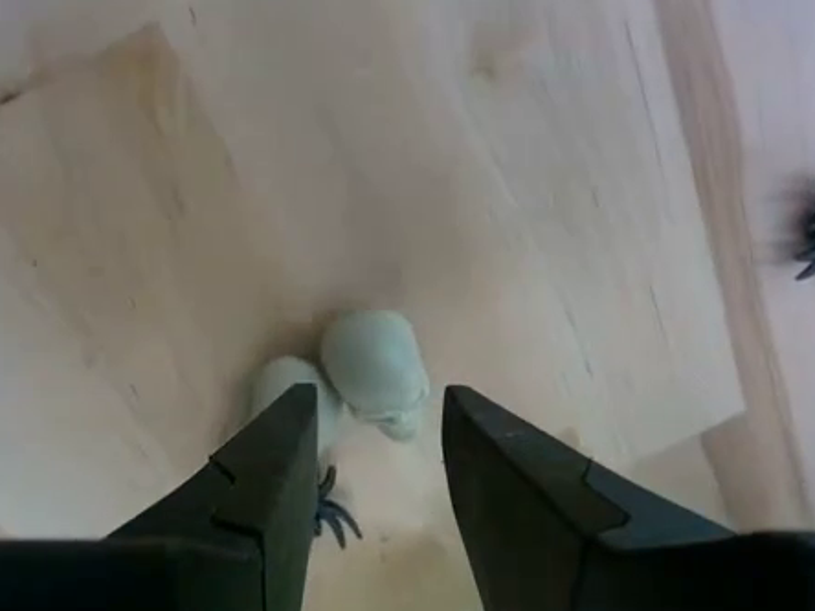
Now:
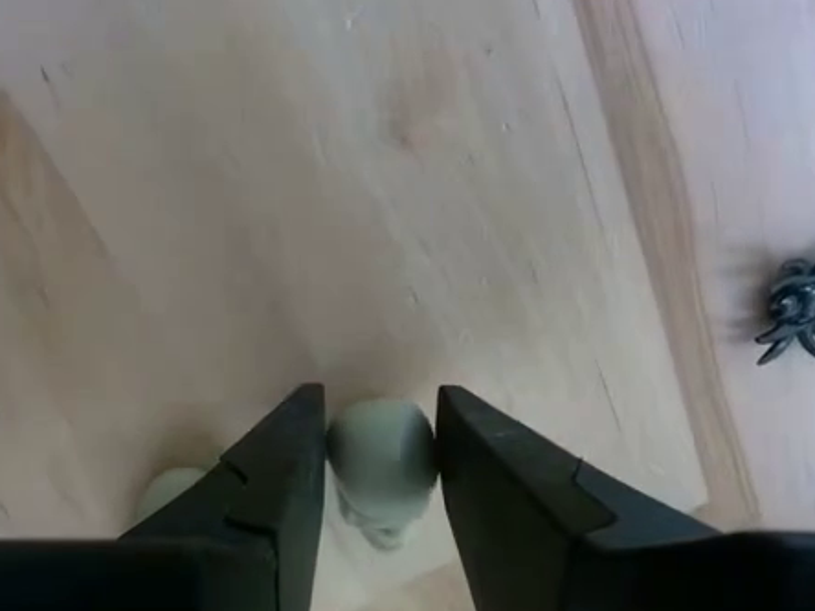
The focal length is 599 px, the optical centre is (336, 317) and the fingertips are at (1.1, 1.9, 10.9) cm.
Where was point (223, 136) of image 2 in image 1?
[337, 68]
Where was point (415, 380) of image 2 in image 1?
[489, 288]
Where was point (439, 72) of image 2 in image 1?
[521, 11]
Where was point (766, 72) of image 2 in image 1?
out of view
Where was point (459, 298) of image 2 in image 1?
[530, 216]
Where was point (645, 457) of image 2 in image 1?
[687, 366]
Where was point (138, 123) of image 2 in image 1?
[267, 55]
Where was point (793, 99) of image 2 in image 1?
out of view
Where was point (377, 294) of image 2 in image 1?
[459, 209]
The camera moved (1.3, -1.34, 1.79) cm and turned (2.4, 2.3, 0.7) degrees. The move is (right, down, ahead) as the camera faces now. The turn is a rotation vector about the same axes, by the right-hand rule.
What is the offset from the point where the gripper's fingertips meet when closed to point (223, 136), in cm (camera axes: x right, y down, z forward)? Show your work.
In image 1: (337, 68)
Lens distortion: small
With the camera's turn undone = (337, 68) rotated by (-2.4, -2.3, -0.7) degrees = (310, 97)
Shift in x = 310 - 223 = 87 px
Pixels from centre = 310 - 336 = -26 px
Depth = (focal length * move right - pixels from centre * move ahead) / shift = (599 * 1.3 - (-26) * 1.79) / 87 = (778.7 - (-46.54)) / 87 = 825.24 / 87 = 9.5 cm
Right of the camera = (x - centre x) * depth / focal length = (223 - 336) * 9.5 / 599 = -1.8 cm
Down from the camera = (y - centre y) * depth / focal length = (136 - 317) * 9.5 / 599 = -2.9 cm
From the fingertips = (right, down, depth) - fingertips = (-1.8, -2.9, 9.5) - (1.1, 1.9, 10.9) = (-2.9, -4.8, -1.4) cm
If I closed now, would that point be between the fingertips? no
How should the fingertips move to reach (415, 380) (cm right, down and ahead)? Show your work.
In image 1: (489, 288)
Lens distortion: small
With the camera's turn undone = (489, 288) rotated by (-2.4, -2.3, -0.7) degrees = (463, 312)
Shift in y = 312 - 380 = -68 px
Pixels from centre = 312 - 317 = -5 px
Depth = (focal length * move down - pixels from centre * move ahead) / shift = (599 * (-1.34) - (-5) * 1.79) / (-68) = (-802.66 - (-8.95)) / (-68) = -793.71 / (-68) = 11.7 cm
Right of the camera = (x - centre x) * depth / focal length = (415 - 336) * 11.7 / 599 = 1.5 cm
Down from the camera = (y - centre y) * depth / focal length = (380 - 317) * 11.7 / 599 = 1.2 cm
From the fingertips = (right, down, depth) - fingertips = (1.5, 1.2, 11.7) - (1.1, 1.9, 10.9) = (0.4, -0.7, 0.8) cm
If I closed now, would that point be between the fingertips? maybe
